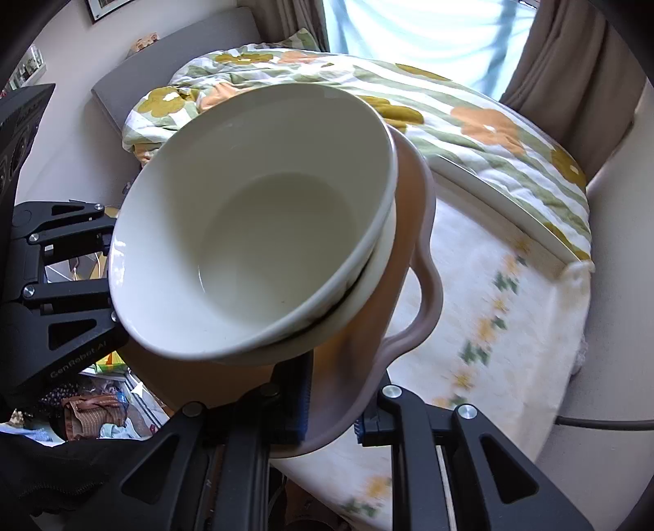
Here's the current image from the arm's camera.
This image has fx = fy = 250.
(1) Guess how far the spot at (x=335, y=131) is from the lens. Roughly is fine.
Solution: ~92 mm
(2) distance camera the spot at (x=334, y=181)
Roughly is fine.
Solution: ~107 mm
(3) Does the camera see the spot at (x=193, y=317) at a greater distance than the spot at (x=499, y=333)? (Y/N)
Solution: N
